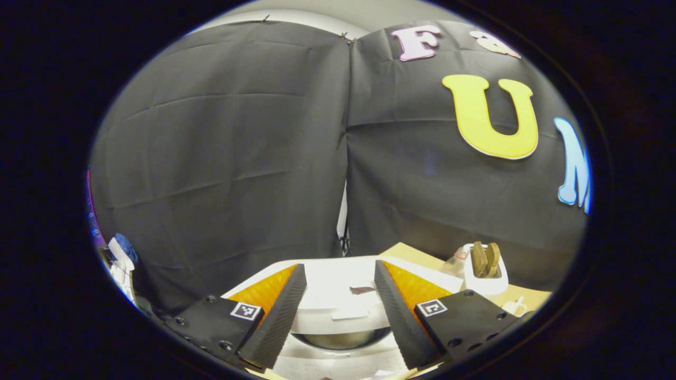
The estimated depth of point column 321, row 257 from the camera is eighty-three centimetres.
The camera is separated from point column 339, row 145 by seventy-six centimetres.
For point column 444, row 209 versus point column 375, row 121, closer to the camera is point column 444, row 209.
